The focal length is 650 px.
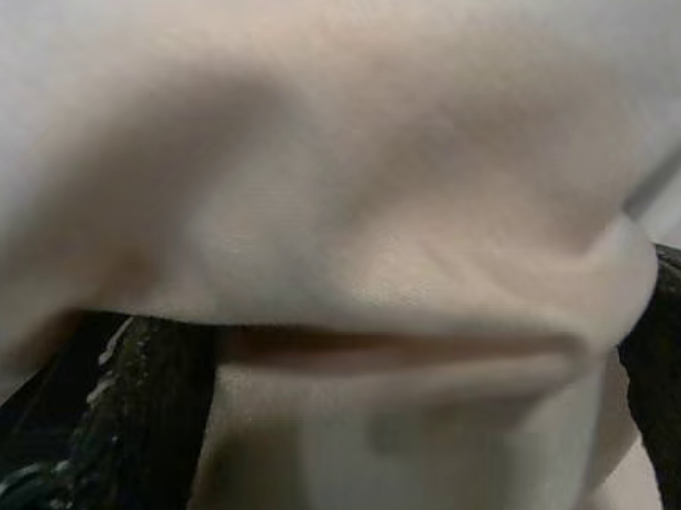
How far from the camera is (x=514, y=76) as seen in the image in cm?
6.1

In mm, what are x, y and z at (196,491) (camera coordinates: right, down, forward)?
(-21, 35, 98)

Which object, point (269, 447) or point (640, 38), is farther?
point (269, 447)

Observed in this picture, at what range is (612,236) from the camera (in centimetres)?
7.5

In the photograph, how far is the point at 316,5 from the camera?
0.192 feet

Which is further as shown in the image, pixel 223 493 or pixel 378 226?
pixel 223 493

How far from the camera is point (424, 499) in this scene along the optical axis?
0.340 ft

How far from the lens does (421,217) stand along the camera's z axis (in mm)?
68

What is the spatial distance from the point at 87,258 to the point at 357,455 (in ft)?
0.162

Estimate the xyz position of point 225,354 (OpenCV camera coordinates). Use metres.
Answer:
(-0.015, 0.013, 0.087)

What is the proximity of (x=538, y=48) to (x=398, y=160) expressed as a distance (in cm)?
1.7

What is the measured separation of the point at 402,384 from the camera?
85 mm

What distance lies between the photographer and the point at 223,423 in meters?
0.090

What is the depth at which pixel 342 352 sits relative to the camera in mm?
84

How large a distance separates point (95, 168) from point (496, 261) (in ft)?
0.139

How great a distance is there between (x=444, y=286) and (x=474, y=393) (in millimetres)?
23

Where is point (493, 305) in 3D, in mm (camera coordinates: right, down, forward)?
(17, 5, 71)

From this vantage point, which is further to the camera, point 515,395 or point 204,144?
point 515,395

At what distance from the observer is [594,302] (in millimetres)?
74

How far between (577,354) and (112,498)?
0.174 ft

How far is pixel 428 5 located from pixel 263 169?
0.073 feet
